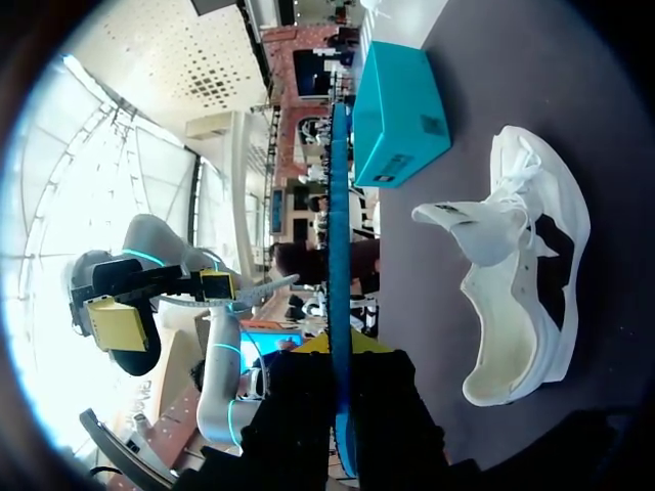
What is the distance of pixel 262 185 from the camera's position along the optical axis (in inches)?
265.77

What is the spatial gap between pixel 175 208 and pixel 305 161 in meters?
4.683

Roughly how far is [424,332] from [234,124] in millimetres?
7534

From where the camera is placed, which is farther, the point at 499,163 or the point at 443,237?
the point at 443,237

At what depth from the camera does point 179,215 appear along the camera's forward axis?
18.864 feet

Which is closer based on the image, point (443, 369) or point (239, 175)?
point (443, 369)

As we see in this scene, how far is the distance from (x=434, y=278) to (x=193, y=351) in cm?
708.3

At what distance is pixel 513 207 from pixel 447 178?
0.918 feet

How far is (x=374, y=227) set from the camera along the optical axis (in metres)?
2.275

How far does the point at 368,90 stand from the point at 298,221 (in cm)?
653.9

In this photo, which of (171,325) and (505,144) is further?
(171,325)

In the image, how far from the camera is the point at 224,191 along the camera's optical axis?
20.520 feet

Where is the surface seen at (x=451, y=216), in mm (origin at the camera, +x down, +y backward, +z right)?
(-22, -124, 69)

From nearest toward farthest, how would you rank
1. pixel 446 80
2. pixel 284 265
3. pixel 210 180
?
pixel 446 80, pixel 284 265, pixel 210 180

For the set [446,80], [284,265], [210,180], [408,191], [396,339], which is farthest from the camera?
[210,180]

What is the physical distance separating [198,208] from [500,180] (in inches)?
328.89

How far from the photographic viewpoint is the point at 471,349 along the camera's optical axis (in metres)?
0.294

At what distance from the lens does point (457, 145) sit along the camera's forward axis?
1.060ft

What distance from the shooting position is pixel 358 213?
207.1 cm

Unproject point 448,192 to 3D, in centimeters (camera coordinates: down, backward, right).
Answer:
(-11.6, -37.9, 20.9)

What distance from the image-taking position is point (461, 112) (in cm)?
28.7

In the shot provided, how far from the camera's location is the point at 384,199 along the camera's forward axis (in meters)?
0.847

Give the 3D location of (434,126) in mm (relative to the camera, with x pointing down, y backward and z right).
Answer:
(-239, -334, 174)
